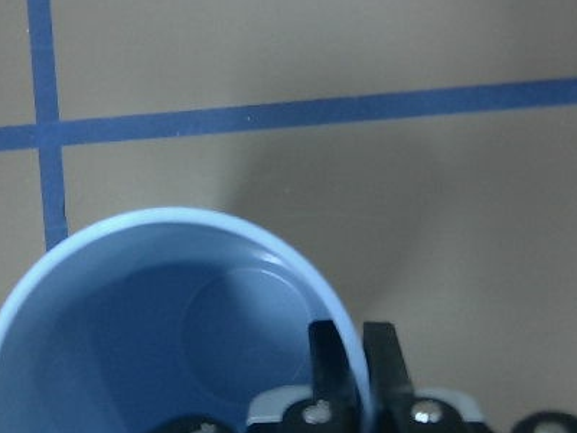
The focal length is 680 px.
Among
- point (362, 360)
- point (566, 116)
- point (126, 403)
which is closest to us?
point (362, 360)

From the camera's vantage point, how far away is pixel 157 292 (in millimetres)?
211

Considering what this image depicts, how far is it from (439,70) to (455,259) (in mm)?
68

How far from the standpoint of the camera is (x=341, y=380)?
13.3cm

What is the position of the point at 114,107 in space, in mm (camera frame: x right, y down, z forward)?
(-64, -40, 248)

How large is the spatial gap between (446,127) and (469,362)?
0.08m

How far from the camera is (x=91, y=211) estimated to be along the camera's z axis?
0.25 m

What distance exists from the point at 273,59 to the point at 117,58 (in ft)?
0.19

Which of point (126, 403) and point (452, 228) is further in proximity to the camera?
point (452, 228)

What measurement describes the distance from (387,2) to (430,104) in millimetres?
40

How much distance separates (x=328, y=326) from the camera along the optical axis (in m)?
0.16

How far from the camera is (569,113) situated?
23.5 centimetres

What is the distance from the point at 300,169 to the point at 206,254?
0.05 m

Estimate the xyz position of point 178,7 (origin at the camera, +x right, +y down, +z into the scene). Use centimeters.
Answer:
(-4.0, -7.6, 24.6)

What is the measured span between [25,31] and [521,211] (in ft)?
0.63

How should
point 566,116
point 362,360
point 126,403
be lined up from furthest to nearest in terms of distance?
point 566,116
point 126,403
point 362,360

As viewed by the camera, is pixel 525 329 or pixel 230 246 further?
pixel 525 329

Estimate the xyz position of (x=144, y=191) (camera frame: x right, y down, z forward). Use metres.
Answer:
(-0.053, -0.009, 0.249)

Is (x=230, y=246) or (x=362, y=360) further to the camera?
(x=230, y=246)

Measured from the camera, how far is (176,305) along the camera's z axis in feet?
0.74

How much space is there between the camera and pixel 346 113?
242 millimetres

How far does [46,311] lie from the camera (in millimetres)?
158

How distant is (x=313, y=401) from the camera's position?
11.8cm
